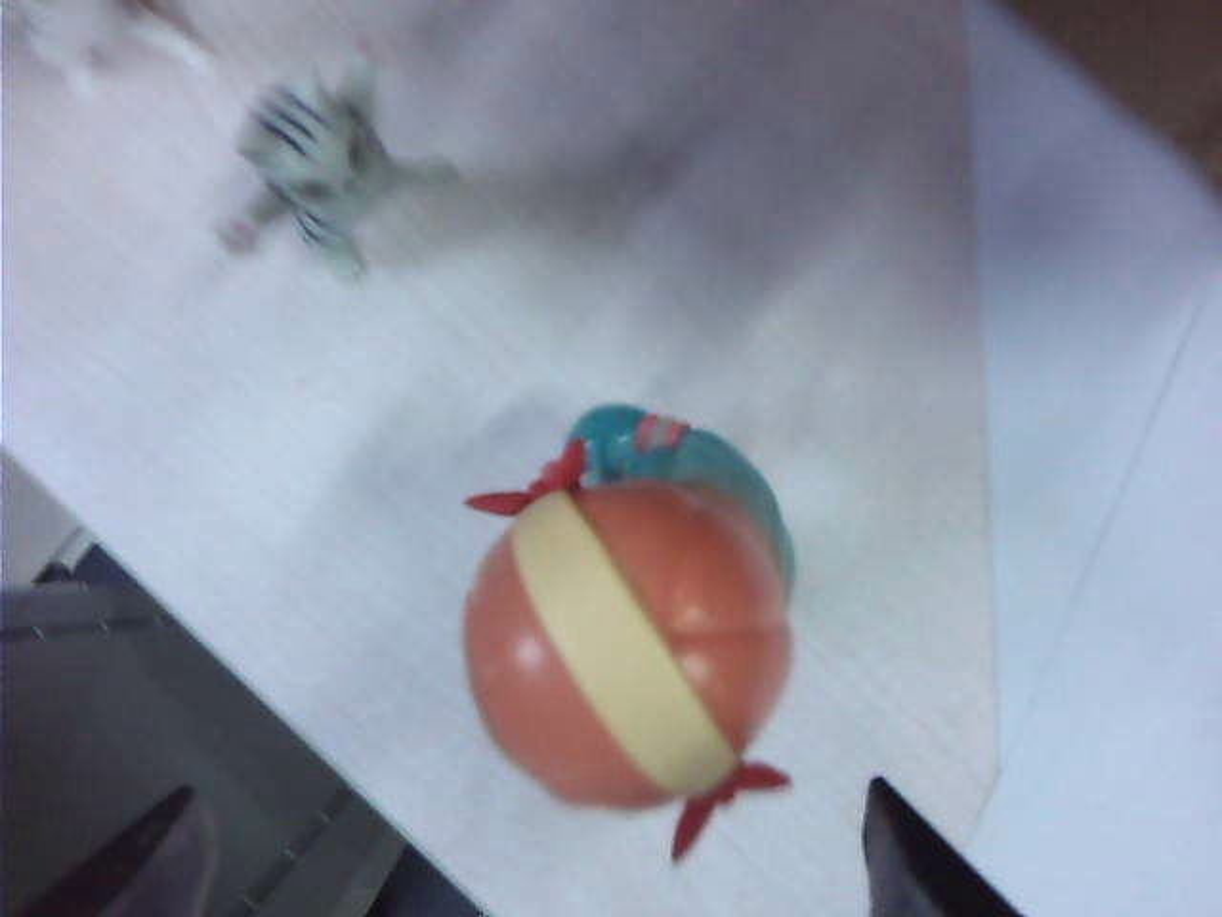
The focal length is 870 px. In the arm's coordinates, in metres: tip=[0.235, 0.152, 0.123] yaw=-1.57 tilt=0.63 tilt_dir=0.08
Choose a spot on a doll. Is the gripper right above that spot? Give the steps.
Doll: at (631, 640)
Where the gripper would land: (549, 778)
Offset right in the picture ≈ 0.010 m
Offset up in the picture ≈ 0.017 m
Picture right, in the arm's axes = (cos(yaw), sin(yaw)) = (cos(-1.57), sin(-1.57)) = (0.001, -1.000)
Picture up, in the arm's axes = (-sin(yaw), cos(yaw)) = (1.000, 0.001)
Move = offset right × picture right + offset up × picture up = 0.010 × (0.001, -1.000) + 0.017 × (1.000, 0.001) = (0.017, -0.010) m
Target = tip + move = (0.235, 0.152) + (0.017, -0.010) = (0.252, 0.142) m
Distance to move = √(0.017² + (-0.010)²) = 0.01972 m
Lined up (within 0.02 m)? 0.01972 < 0.02, so yes
